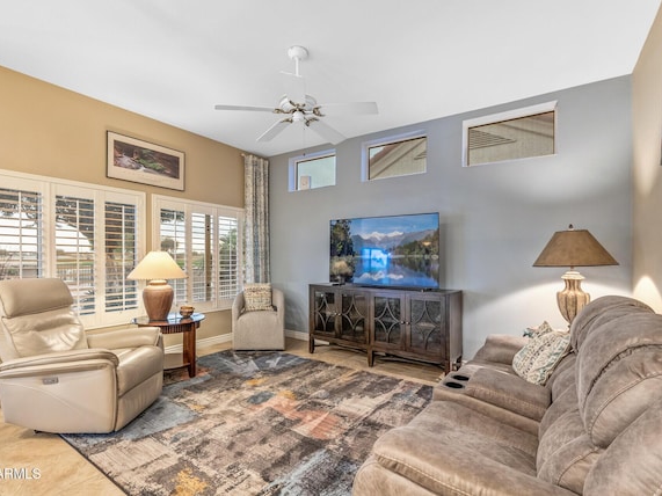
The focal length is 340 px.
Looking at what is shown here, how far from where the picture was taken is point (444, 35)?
8.24ft

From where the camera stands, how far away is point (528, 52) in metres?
2.71

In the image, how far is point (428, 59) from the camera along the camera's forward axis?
2817 millimetres

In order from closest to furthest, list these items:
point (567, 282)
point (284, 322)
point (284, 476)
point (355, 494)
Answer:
point (355, 494) < point (284, 476) < point (567, 282) < point (284, 322)

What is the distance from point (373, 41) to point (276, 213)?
3.27 meters

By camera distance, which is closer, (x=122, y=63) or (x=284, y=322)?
(x=122, y=63)

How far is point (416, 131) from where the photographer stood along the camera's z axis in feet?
13.7

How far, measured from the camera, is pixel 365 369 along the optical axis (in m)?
3.77

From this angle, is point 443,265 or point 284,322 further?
point 284,322

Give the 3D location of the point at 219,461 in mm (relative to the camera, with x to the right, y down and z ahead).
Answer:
(-672, 1292, 2053)

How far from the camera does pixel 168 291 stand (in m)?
3.45

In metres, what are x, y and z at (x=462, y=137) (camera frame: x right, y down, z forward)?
(1.48, -1.25, 3.85)

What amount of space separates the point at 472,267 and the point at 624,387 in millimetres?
2975

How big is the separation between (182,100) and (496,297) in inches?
154

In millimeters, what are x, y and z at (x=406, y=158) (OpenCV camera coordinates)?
(961, -1147, 4353)

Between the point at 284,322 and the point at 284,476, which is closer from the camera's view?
the point at 284,476

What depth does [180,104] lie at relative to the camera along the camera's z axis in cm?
369

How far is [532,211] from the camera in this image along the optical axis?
346 centimetres

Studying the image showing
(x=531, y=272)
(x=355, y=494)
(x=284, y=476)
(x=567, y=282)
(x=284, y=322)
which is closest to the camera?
(x=355, y=494)

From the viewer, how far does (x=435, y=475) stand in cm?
103

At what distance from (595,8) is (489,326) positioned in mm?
2790

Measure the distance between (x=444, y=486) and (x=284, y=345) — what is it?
3.67m

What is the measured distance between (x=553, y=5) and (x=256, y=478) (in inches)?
135
